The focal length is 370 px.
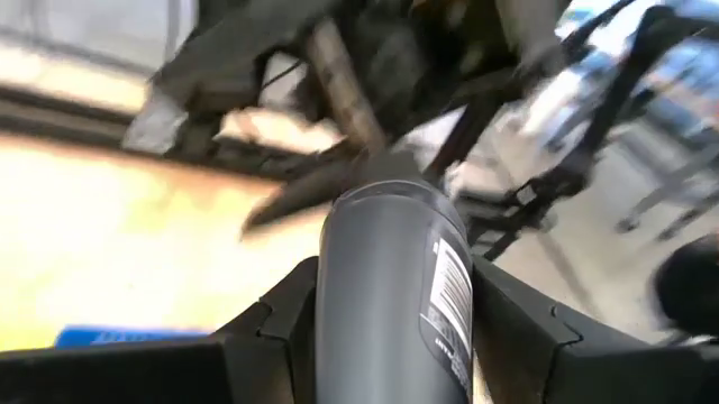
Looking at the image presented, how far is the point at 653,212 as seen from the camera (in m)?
2.685

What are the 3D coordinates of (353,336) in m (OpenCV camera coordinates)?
(-0.002, 0.024, 0.067)

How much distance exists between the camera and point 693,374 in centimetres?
3.8

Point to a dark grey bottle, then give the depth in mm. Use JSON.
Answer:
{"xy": [389, 294], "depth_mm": 71}

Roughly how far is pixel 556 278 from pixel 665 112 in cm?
175.8

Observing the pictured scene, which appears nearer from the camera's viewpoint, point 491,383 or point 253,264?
point 491,383

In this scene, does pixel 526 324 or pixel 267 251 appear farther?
pixel 267 251

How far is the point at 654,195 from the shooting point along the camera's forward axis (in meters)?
2.690

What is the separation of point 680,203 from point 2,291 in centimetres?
341.8

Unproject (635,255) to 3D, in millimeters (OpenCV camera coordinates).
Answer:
(1860, 341, 2456)

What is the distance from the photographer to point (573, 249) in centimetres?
220.6

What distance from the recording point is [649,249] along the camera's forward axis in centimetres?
257.5

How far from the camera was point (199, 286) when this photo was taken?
1.231 ft

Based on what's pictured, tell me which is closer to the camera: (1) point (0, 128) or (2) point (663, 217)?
(1) point (0, 128)

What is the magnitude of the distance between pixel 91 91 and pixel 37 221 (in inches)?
9.04

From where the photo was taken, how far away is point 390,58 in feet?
0.512

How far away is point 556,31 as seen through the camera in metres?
0.139

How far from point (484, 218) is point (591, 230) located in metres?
2.262
